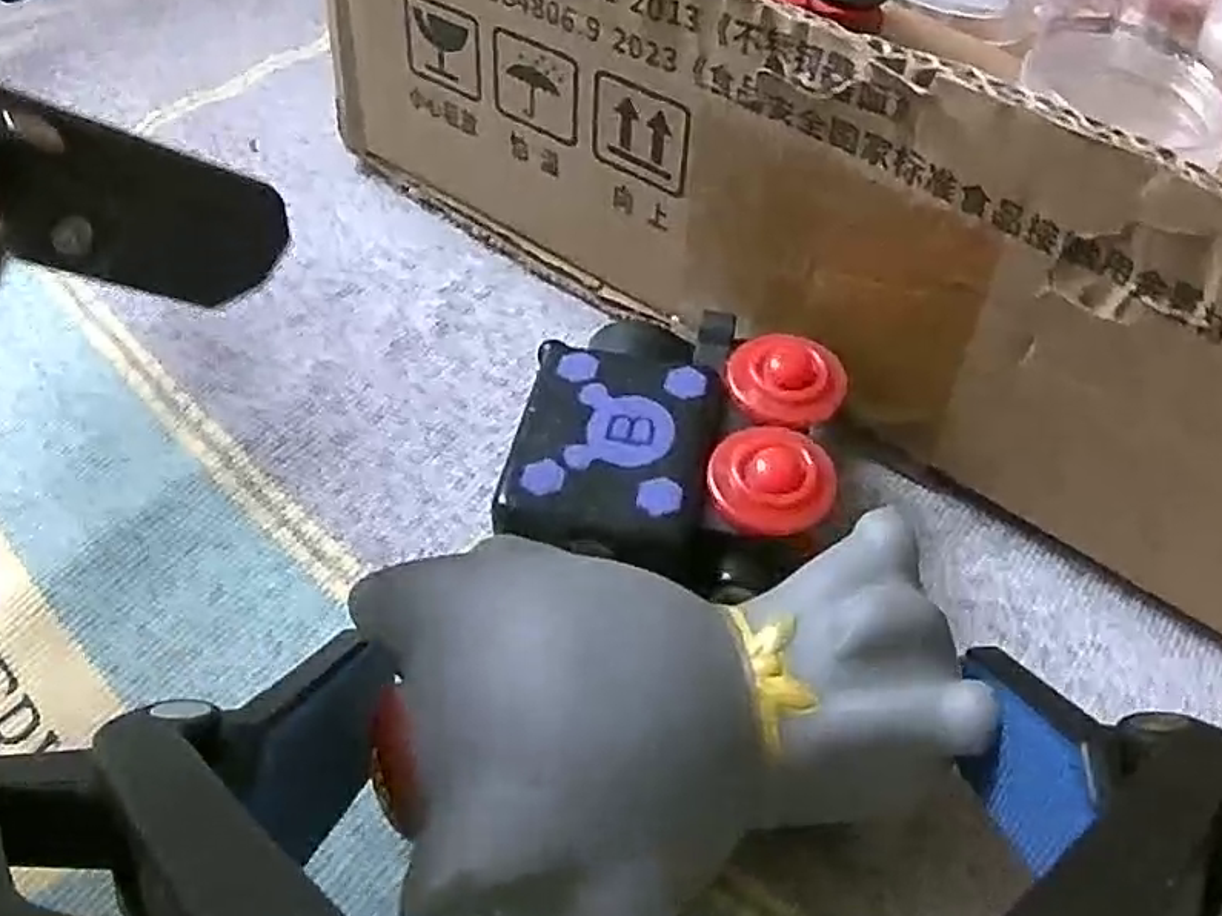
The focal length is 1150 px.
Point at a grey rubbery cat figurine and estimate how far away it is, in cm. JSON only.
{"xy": [591, 729], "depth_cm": 11.4}
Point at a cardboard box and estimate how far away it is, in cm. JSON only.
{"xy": [1052, 312], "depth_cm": 16.4}
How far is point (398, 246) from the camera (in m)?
0.238
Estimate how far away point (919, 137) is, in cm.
16.1
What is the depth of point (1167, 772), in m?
0.084
